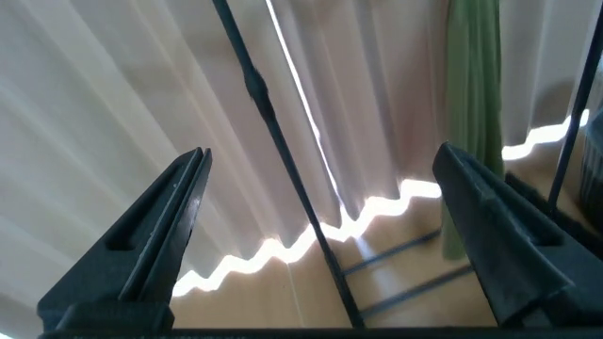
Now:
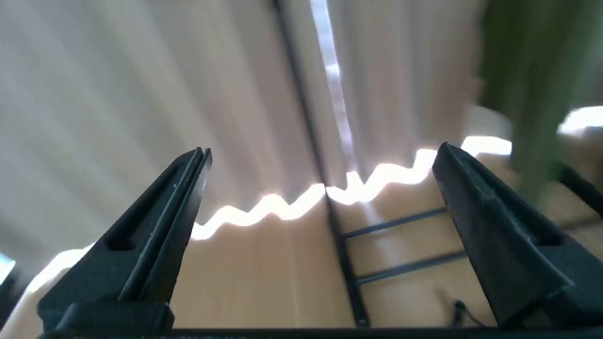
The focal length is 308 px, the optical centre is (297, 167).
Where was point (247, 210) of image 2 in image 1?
[249, 258]
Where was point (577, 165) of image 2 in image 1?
[535, 183]
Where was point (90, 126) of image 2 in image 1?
[102, 208]
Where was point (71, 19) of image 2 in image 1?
[83, 124]
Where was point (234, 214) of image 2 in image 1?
[237, 262]
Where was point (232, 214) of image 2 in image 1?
[235, 262]
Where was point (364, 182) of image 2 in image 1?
[354, 218]
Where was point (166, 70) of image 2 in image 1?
[169, 152]
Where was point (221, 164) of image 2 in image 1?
[224, 222]
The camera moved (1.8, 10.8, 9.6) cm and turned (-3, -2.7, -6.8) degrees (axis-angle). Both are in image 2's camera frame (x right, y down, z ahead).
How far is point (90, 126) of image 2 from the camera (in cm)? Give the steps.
Match in image 1: (102, 208)
Lens distortion: small
With the camera's turn undone = (102, 208) rotated by (3, 2.7, 6.8) degrees = (120, 169)
Disparity in y = 169 - 126 = 43 px
Pixels from centre = 169 - 167 = 2 px
Depth = (focal length · move down - pixels from centre · move ahead) / disparity = (308 · 10.8 - 2 · 9.6) / 43 = (3326.4 - 19.2) / 43 = 3307.2 / 43 = 76.9 cm
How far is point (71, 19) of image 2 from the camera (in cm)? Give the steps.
Match in image 1: (83, 124)
Lens distortion: small
With the camera's turn undone = (83, 124) rotated by (3, 2.7, 6.8) degrees = (109, 85)
Disparity in y = 85 - 19 = 66 px
Pixels from centre = 85 - 167 = -82 px
Depth = (focal length · move down - pixels from centre · move ahead) / disparity = (308 · 10.8 - (-82) · 9.6) / 66 = (3326.4 - (-787.2)) / 66 = 4113.6 / 66 = 62.3 cm
